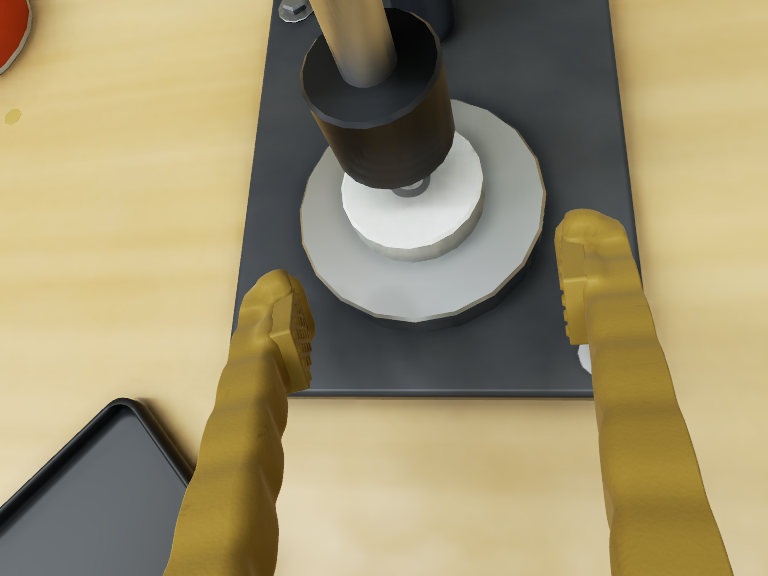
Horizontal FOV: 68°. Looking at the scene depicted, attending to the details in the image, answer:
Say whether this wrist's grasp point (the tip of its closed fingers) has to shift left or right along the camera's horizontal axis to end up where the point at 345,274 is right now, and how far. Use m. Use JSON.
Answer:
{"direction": "left", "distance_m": 0.029}

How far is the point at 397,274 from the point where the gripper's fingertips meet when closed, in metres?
0.046

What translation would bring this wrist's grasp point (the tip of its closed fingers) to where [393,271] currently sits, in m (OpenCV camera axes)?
(-0.010, -0.004, 0.046)

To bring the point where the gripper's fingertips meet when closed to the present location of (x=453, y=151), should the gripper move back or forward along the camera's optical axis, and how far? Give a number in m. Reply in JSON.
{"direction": "forward", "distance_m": 0.039}

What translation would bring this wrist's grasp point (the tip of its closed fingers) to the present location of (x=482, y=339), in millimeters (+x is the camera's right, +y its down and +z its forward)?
(25, 23, 48)

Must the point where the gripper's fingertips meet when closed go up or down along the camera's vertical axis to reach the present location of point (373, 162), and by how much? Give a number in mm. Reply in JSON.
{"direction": "up", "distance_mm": 34}

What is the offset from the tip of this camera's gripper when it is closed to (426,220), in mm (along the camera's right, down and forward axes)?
(2, -22, 32)

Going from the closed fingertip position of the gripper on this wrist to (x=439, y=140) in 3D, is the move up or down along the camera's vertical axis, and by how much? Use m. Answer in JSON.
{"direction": "up", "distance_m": 0.041}

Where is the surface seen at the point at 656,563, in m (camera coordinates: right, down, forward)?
(0.030, 0.030, 0.062)

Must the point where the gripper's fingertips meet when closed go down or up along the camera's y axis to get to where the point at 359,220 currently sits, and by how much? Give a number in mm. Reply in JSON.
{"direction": "up", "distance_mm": 23}

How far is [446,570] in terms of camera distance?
20.8cm

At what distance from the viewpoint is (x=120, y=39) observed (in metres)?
0.339

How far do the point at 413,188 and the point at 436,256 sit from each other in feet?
0.088

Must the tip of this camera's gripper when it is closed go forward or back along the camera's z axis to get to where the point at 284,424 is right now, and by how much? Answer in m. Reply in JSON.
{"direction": "back", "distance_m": 0.045}

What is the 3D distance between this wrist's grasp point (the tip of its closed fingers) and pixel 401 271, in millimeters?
46

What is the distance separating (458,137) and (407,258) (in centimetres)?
4.9

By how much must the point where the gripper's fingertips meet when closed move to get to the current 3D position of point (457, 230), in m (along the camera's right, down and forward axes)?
(0.013, -0.018, 0.031)

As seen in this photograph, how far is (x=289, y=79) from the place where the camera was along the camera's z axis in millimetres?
285

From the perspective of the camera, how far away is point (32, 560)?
9.49 inches

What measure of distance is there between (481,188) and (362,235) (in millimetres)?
47
